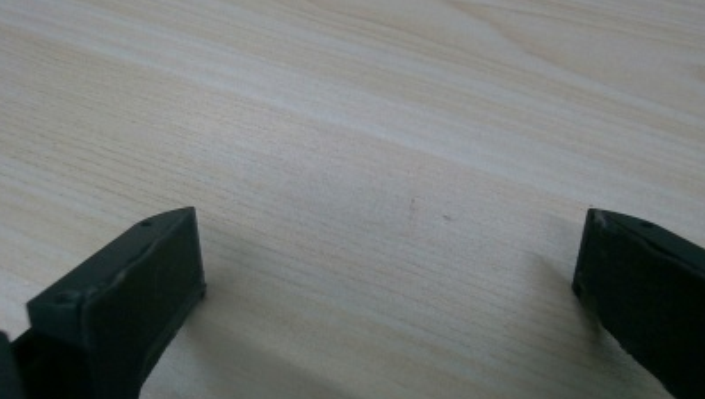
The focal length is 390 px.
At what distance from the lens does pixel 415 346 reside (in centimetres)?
9.1

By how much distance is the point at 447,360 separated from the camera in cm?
9.0

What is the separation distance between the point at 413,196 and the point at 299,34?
7.5 centimetres

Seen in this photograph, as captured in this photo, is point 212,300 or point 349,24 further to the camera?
point 349,24

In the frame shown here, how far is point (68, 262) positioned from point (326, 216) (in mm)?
68

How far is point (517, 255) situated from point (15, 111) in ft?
0.520

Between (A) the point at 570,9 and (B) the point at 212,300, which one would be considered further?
(A) the point at 570,9

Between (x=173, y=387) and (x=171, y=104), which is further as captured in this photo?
(x=171, y=104)

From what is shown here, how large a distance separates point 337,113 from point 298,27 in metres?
0.042

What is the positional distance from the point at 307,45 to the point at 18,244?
0.104 metres

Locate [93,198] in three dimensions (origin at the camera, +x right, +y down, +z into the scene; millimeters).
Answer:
(-73, 0, 109)

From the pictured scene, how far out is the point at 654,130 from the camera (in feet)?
0.391

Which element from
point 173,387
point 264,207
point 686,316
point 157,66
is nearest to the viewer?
point 686,316

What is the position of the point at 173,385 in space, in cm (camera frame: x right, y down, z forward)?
(-4.0, 4.2, 8.7)

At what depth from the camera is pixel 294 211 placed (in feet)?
0.351

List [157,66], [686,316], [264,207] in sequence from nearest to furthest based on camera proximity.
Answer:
1. [686,316]
2. [264,207]
3. [157,66]

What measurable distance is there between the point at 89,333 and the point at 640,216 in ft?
0.421

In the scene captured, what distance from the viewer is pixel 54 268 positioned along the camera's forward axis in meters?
0.100

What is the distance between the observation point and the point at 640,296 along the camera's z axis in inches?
2.71

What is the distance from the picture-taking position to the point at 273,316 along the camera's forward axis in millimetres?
94

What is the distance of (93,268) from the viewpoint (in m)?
0.061

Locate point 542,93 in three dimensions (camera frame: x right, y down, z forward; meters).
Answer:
(0.062, -0.035, 0.126)

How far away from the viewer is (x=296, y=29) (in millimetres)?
139
